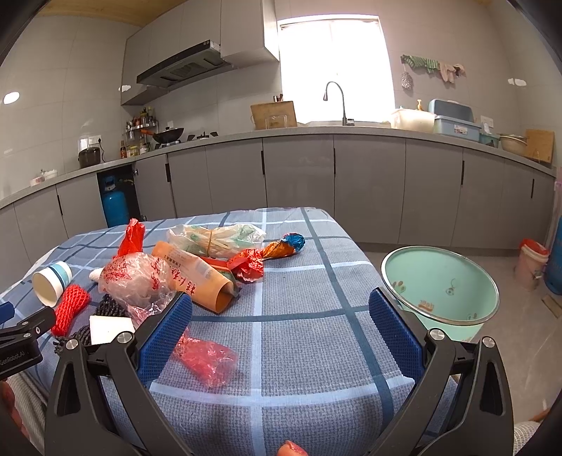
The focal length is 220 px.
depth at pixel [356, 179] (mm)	1173
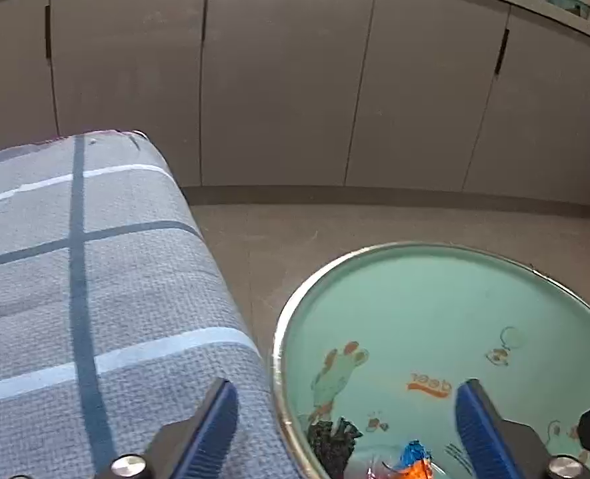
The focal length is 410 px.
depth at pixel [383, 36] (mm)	991
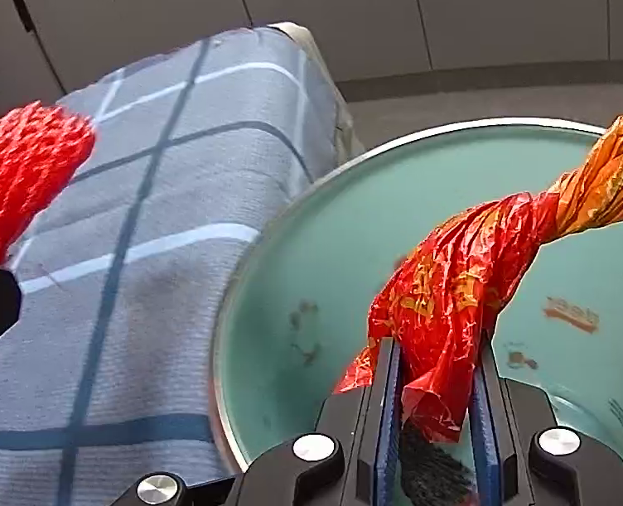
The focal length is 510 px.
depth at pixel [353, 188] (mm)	246
